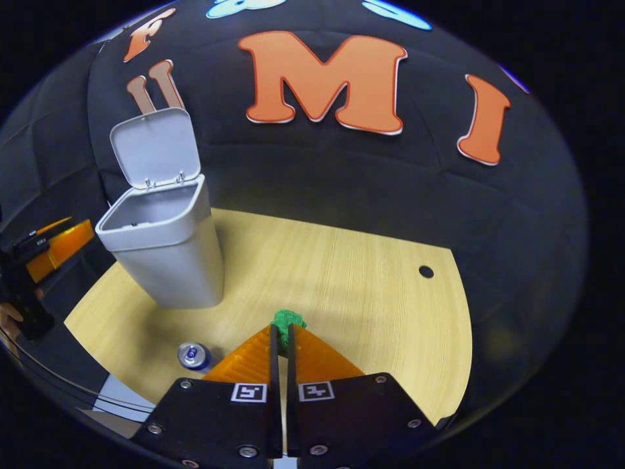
less depth (the green crumpled paper @ x=287, y=320 vs the bin @ x=168, y=253): the green crumpled paper
camera depth of the wooden desk @ x=364, y=286: 55 cm
shallower of the spot at x=120, y=206 and the spot at x=307, y=140: the spot at x=120, y=206
measured distance the wooden desk @ x=364, y=286 to the bin @ x=168, y=253: 48 cm
how much farther the spot at x=400, y=287 is than the spot at x=375, y=95: 18 cm
